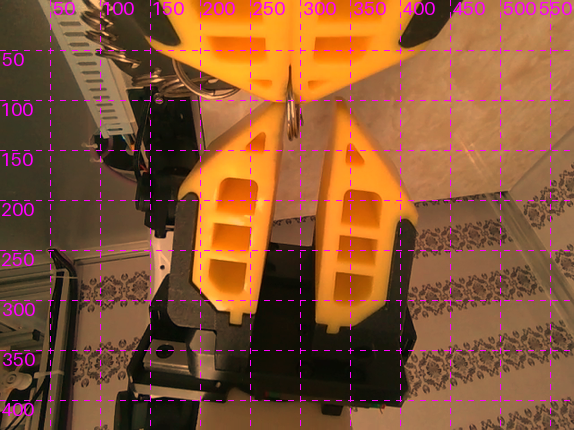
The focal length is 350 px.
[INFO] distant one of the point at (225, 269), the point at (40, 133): the point at (40, 133)
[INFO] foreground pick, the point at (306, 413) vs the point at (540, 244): the point at (306, 413)
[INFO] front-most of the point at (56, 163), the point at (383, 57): the point at (383, 57)
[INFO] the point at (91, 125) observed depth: 444 millimetres
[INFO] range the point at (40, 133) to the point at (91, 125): 61 millimetres
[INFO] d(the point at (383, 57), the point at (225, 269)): 72 millimetres
